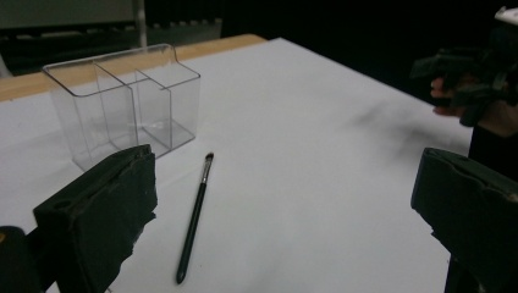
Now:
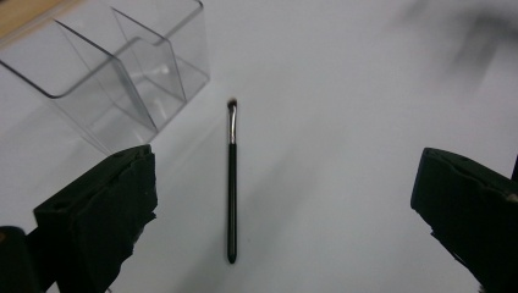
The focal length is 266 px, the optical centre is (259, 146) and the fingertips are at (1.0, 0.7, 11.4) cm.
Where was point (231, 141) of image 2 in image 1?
[202, 182]
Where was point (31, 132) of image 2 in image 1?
[29, 150]
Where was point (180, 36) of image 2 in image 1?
[179, 91]
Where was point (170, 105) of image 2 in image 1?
[157, 150]
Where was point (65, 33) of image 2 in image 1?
[96, 70]
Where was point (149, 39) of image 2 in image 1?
[156, 84]
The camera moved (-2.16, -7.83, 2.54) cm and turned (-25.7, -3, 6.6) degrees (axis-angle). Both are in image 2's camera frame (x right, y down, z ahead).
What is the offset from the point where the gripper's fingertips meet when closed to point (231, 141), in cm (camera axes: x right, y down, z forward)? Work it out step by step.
Same point in image 1: (202, 182)
Lens distortion: small
Without the rotation = (202, 182) rotated by (25.7, 3, -6.6) degrees = (212, 66)
Shift in y = 66 - 141 = -75 px
Pixels from centre = 66 - 146 = -80 px
Depth = (focal length * move down - pixels from centre * move ahead) / shift = (266 * (-7.83) - (-80) * 2.54) / (-75) = (-2082.78 - (-203.2)) / (-75) = -1879.58 / (-75) = 25.1 cm
Right of the camera = (x - centre x) * depth / focal length = (231 - 259) * 25.1 / 266 = -2.6 cm
Down from the camera = (y - centre y) * depth / focal length = (141 - 146) * 25.1 / 266 = -0.5 cm
From the fingertips = (right, down, depth) - fingertips = (-2.6, -0.5, 25.1) - (1.0, 0.7, 11.4) = (-3.6, -1.2, 13.7) cm
Between the fingers? no
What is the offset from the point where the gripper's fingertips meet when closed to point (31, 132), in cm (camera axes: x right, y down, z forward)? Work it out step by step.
Same point in image 1: (29, 150)
Lens distortion: small
Without the rotation = (29, 150) rotated by (25.7, 3, -6.6) degrees = (32, 54)
Shift in y = 54 - 132 = -78 px
Pixels from centre = 54 - 146 = -92 px
Depth = (focal length * move down - pixels from centre * move ahead) / shift = (266 * (-7.83) - (-92) * 2.54) / (-78) = (-2082.78 - (-233.68)) / (-78) = -1849.1 / (-78) = 23.7 cm
Right of the camera ≈ -20.5 cm
Down from the camera ≈ -1.3 cm
From the fingertips = (right, down, depth) - fingertips = (-20.5, -1.3, 23.7) - (1.0, 0.7, 11.4) = (-21.5, -2.0, 12.3) cm
Between the fingers? no
